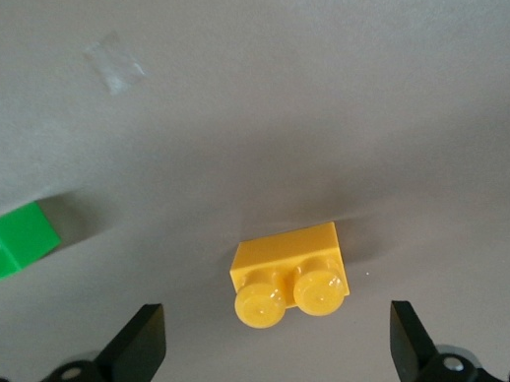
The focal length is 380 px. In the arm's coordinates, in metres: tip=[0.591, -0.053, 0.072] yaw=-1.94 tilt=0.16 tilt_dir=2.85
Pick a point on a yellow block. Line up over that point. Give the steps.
Yellow block: at (292, 269)
Spot straight below the gripper: (283, 253)
Error right in the picture ≈ 0.005 m
Error up in the picture ≈ -0.007 m
Picture right, in the arm's axes = (cos(yaw), sin(yaw)) = (cos(-1.94), sin(-1.94)) = (-0.361, -0.933)
Picture up, in the arm's axes = (-sin(yaw), cos(yaw)) = (0.933, -0.361)
Move = error right × picture right + error up × picture up = 0.005 × (-0.361, -0.933) + (-0.007) × (0.933, -0.361) = (-0.008, -0.002) m
Target = tip + move = (0.591, -0.053) + (-0.008, -0.002) = (0.583, -0.055) m
Distance to move = √((-0.008)² + (-0.002)²) = 0.008 m
Lined up already (within 0.02 m)? 0.008 < 0.02, so yes
